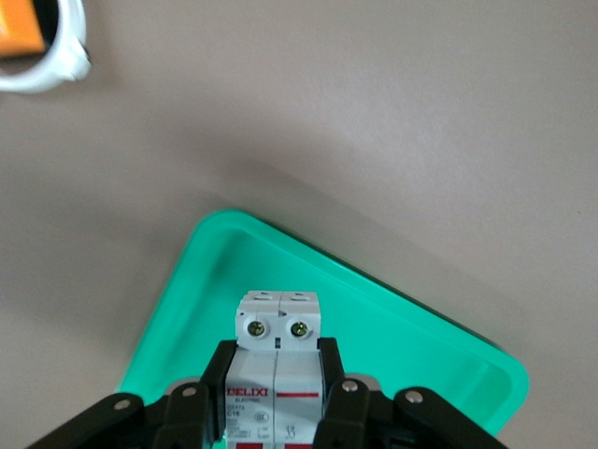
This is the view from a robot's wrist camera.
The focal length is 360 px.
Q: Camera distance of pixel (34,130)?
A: roughly 320mm
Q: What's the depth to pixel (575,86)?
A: roughly 288mm
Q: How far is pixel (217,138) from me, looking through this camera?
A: roughly 313mm
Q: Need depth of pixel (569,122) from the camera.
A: roughly 295mm
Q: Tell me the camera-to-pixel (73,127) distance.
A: roughly 317mm
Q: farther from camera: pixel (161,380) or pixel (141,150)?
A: pixel (161,380)
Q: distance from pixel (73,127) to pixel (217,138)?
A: roughly 130mm
